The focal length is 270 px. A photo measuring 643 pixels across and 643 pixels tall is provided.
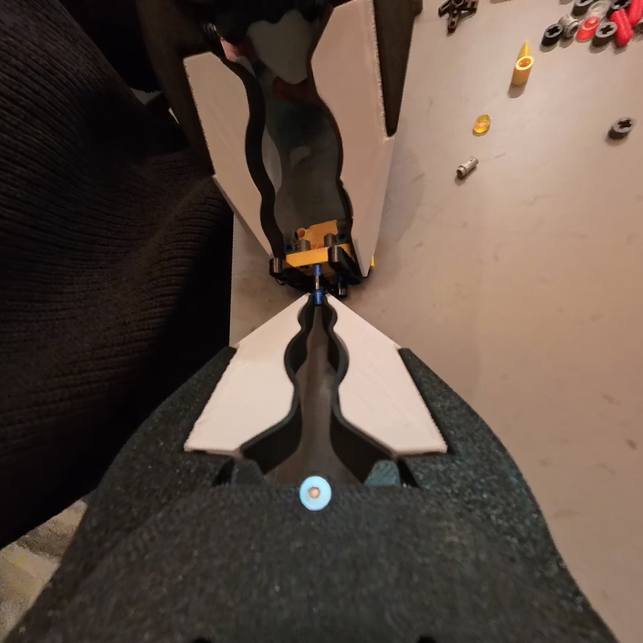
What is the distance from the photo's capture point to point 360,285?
6.27 inches

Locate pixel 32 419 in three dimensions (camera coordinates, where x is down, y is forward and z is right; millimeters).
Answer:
(51, 142, -152)

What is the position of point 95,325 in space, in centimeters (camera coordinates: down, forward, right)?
(0.3, 16.6, -13.9)

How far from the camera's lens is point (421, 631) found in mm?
37

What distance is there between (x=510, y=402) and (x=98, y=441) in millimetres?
251

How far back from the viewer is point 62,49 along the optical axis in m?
0.173

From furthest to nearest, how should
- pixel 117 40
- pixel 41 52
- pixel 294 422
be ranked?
pixel 117 40 → pixel 41 52 → pixel 294 422

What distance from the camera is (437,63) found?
0.160 meters

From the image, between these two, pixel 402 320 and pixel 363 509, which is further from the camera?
pixel 402 320

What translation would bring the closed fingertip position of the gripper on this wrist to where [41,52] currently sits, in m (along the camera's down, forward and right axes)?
(-0.146, 0.008, -0.167)

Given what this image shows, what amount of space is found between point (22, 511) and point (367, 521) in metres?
0.223

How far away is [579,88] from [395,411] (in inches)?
7.12

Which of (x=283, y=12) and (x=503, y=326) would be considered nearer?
(x=283, y=12)

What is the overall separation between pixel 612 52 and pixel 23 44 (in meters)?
0.309

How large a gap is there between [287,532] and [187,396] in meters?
0.046

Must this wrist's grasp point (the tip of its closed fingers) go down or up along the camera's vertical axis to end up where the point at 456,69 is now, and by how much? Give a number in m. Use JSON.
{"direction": "up", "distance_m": 0.130}

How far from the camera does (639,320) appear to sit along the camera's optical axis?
4.35 inches

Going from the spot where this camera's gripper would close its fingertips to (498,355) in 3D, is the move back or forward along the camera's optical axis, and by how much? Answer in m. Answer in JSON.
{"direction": "back", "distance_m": 0.025}

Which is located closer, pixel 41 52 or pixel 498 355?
pixel 498 355

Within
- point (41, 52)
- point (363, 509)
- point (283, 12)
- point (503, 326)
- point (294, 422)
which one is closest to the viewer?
point (363, 509)

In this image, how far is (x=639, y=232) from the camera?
0.114 meters

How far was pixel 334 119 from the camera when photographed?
108mm

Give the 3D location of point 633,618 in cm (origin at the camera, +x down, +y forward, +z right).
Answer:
(11.0, 10.0, 11.5)

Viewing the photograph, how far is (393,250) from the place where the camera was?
0.155m

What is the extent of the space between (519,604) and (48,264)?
242mm

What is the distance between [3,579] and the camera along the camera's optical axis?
144.0cm

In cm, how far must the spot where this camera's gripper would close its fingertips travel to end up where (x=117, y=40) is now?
30.2
